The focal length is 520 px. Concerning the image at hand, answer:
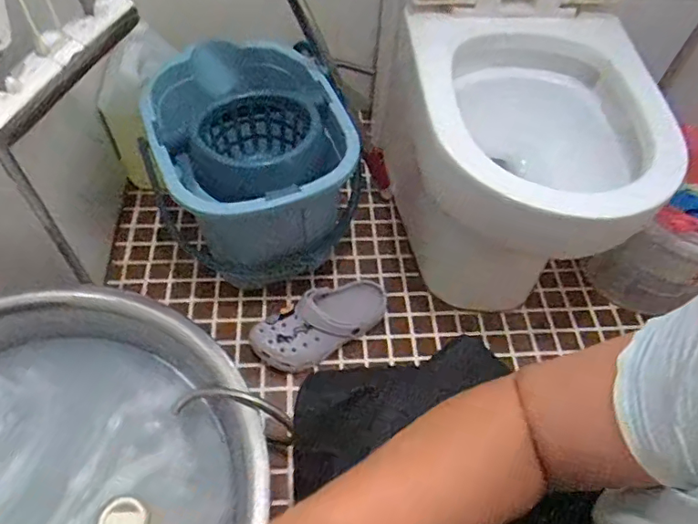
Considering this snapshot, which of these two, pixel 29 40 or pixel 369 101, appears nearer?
pixel 29 40

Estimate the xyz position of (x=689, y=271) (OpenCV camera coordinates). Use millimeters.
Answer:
(582, 16, 894)

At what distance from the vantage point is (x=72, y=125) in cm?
93.5

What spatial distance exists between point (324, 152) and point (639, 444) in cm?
63.7

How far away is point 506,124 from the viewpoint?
0.907m

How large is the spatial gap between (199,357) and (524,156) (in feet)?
2.169

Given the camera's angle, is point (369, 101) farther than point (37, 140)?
Yes

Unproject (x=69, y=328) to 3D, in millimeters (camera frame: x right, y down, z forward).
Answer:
(-415, 98, 777)

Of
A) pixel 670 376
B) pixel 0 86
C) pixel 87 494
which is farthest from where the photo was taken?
pixel 87 494

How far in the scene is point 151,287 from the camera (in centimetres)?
97.1

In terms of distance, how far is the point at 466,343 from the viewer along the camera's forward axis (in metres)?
0.927

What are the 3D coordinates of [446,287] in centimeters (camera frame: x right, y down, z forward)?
(18.0, 4.6, 96.5)

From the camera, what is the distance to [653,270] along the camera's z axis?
3.000 ft

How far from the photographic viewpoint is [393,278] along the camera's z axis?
100.2 centimetres

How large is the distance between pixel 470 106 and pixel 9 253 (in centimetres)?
77.2

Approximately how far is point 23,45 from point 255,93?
0.312 m

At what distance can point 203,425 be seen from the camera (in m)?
0.742

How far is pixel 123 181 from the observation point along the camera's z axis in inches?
40.48

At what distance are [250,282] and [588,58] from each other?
0.693m

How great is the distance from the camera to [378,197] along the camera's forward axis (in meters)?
1.107

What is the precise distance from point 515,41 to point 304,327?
0.574 m

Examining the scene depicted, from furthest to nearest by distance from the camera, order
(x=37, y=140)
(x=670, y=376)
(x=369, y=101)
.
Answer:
(x=369, y=101) > (x=37, y=140) > (x=670, y=376)

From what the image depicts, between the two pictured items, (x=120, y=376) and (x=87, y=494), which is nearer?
(x=87, y=494)
